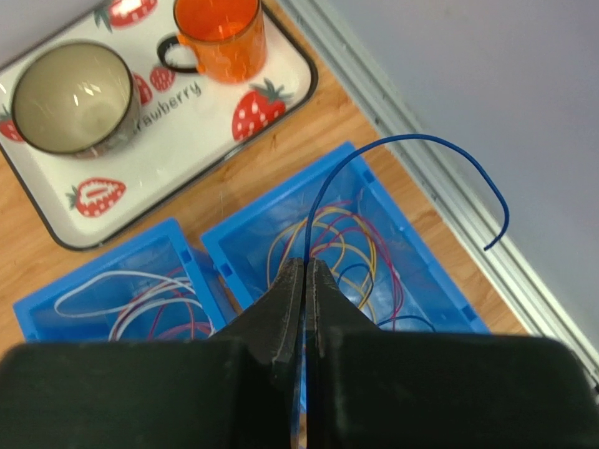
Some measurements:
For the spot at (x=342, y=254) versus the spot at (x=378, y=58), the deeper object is the spot at (x=378, y=58).
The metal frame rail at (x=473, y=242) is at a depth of 46.2 centimeters.
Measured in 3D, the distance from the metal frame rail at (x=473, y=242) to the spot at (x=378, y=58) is 25.6 centimeters.
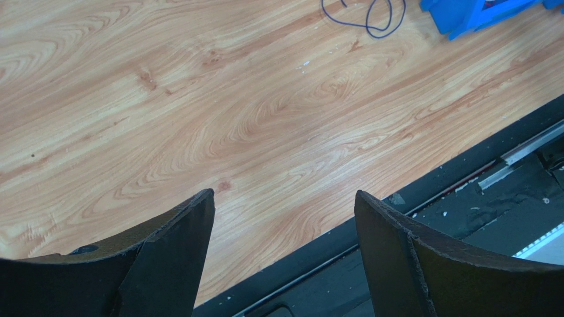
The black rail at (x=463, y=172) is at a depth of 40.5 centimeters.
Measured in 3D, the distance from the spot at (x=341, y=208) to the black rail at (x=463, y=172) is 18.8 centimeters.
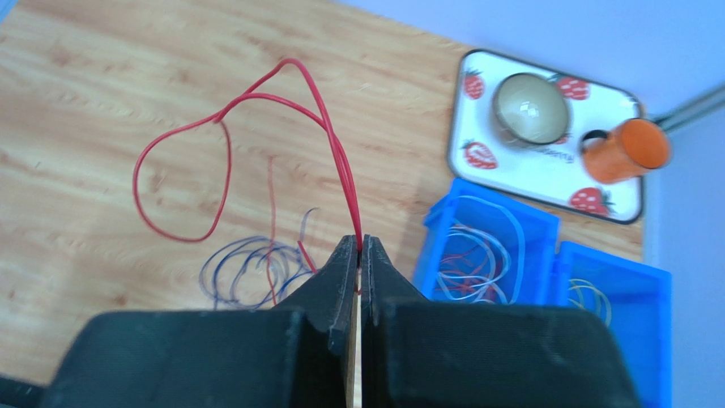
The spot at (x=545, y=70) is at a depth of 67.5 centimeters.
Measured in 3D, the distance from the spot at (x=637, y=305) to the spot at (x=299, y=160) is 52.8 centimeters.
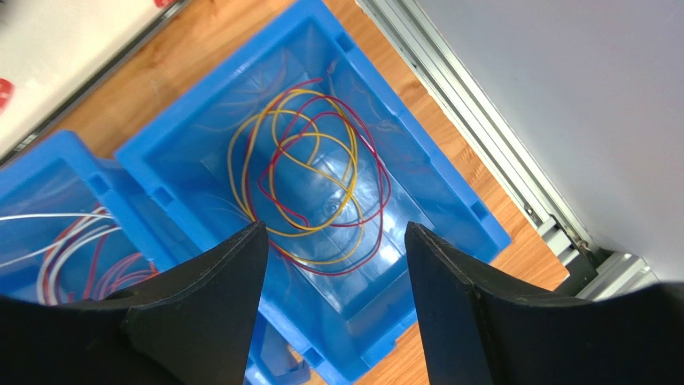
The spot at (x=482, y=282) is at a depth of 8.2 centimeters.
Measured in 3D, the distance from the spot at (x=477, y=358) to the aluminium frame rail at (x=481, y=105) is 34.9 centimeters.
